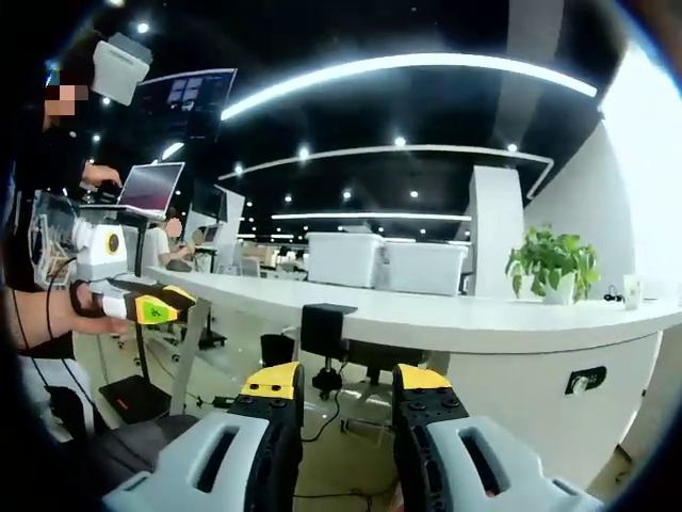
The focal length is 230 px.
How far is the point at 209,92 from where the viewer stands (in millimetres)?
609

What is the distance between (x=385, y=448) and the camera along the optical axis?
0.745 meters

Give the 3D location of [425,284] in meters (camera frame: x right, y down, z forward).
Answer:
(0.358, 0.128, 1.038)

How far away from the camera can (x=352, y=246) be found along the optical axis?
1.163 m

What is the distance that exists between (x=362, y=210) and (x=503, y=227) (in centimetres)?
307.4

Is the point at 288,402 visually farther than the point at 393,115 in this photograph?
No

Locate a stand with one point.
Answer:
(142, 352)

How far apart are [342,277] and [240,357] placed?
1195 mm

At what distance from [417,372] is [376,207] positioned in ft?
16.540

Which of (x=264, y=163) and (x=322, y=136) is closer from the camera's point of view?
(x=322, y=136)

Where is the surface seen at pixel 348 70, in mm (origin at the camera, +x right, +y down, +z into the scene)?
(-22, -1749, 1572)

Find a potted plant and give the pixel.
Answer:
[549, 261]

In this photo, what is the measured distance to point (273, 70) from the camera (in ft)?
5.944

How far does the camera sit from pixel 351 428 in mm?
901

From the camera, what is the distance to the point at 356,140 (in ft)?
10.517

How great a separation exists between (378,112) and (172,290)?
314.9cm

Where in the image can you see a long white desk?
(480, 320)

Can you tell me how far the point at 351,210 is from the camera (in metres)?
4.964

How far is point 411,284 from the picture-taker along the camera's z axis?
106.1 cm

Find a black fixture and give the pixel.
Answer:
(323, 325)

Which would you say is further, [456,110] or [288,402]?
[456,110]
